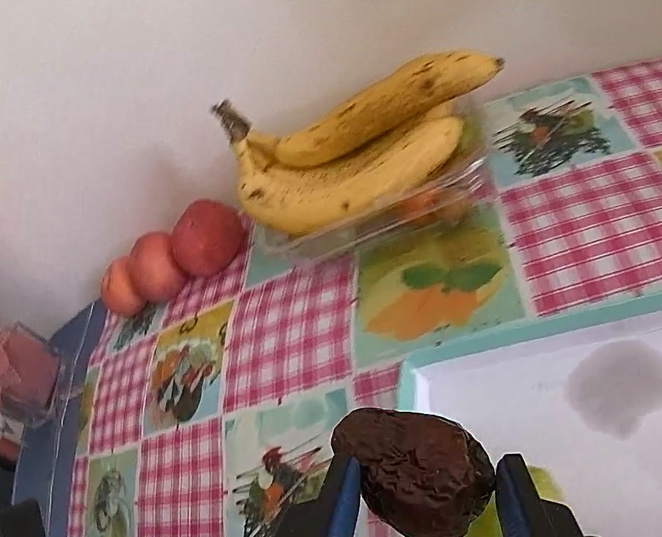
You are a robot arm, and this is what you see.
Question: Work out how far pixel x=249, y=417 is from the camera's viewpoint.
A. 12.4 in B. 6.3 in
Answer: A

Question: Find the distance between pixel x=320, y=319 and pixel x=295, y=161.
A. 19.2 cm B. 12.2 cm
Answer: B

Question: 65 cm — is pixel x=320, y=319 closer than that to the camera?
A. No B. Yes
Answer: B

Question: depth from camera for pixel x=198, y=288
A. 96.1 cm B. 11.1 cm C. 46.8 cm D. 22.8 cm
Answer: C

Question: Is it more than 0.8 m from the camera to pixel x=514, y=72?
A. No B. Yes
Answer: A

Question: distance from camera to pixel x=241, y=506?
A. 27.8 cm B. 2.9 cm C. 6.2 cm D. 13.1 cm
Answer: A

